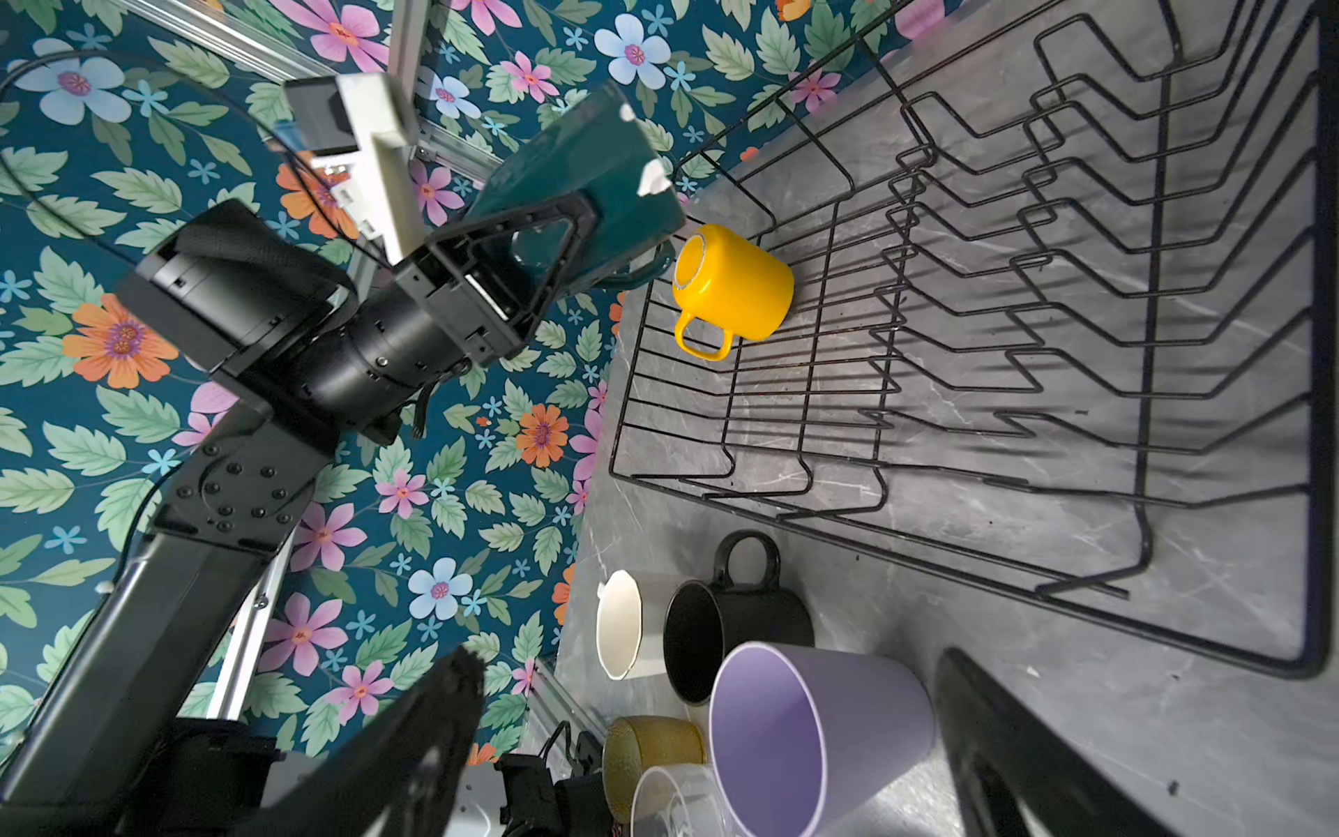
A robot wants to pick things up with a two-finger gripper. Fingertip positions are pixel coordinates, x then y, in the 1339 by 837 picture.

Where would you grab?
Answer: [[869, 343], [963, 292]]

